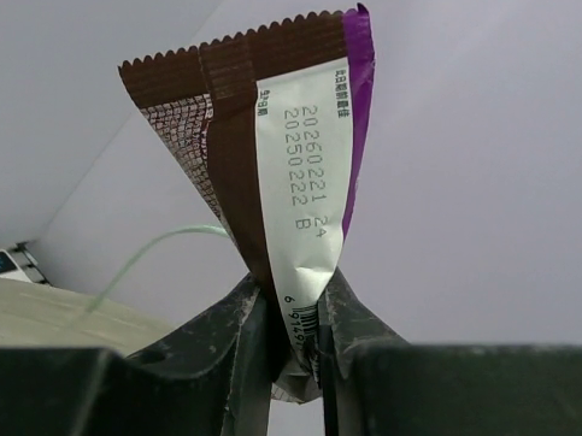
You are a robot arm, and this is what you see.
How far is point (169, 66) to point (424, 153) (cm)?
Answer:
43.2
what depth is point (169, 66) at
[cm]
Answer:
11.1
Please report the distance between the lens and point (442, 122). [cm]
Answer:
49.5
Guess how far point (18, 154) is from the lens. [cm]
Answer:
53.1
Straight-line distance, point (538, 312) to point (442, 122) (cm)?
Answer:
22.3
